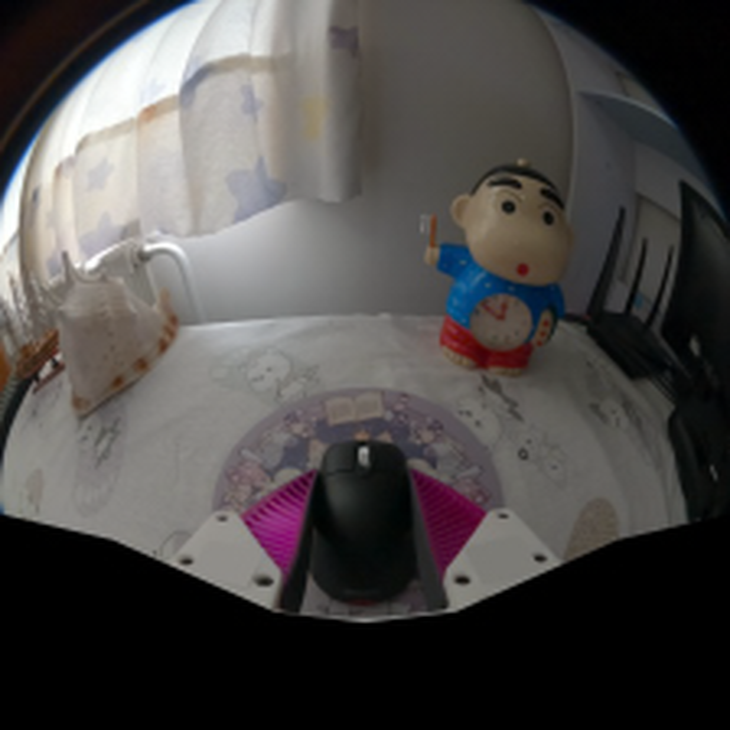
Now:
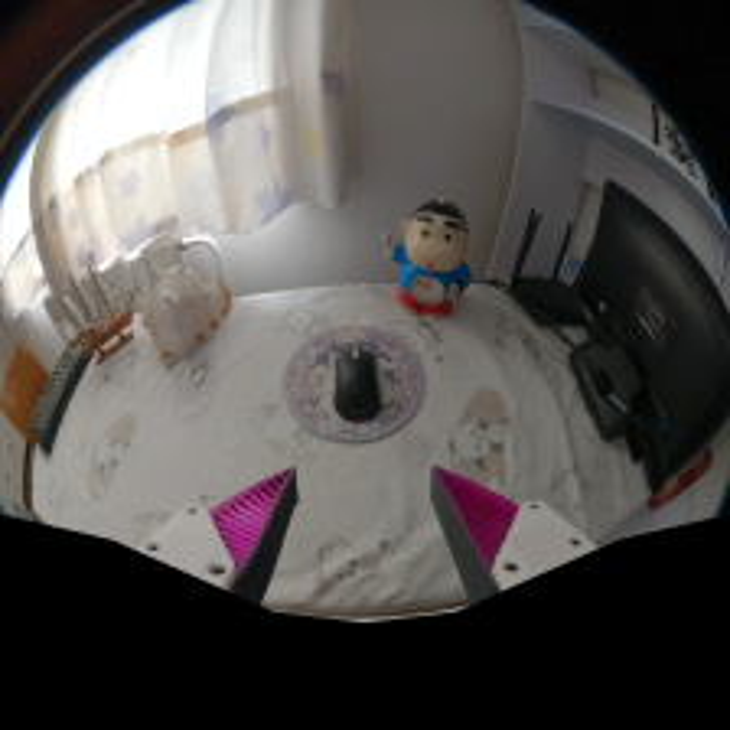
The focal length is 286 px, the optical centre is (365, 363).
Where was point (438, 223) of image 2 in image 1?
[530, 190]
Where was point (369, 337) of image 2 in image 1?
[394, 412]
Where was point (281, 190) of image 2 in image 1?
[269, 180]
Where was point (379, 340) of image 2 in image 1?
[413, 419]
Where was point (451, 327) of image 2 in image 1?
[532, 390]
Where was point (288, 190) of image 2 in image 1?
[279, 182]
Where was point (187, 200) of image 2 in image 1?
[149, 191]
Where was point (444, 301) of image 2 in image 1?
[526, 344]
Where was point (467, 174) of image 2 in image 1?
hidden
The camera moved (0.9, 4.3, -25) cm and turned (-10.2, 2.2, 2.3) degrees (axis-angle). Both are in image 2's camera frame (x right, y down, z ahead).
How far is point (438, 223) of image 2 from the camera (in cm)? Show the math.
Match in image 1: (530, 190)
Lens distortion: too large to triangulate
Depth ≈ 39.8 cm
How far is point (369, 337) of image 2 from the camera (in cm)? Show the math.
Match in image 1: (394, 412)
Lens distortion: small
With the camera's turn undone = (394, 412) rotated by (10.2, -2.2, -2.3) degrees = (383, 360)
Disparity in y = 360 - 337 = 23 px
Pixels from centre = 360 - 363 = -3 px
Depth = (focal length * move down - pixels from centre * move ahead) / disparity = (286 * 4.3 - (-3) * (-25)) / 23 = (1229.8 - 75) / 23 = 1154.8 / 23 = 50.2 cm
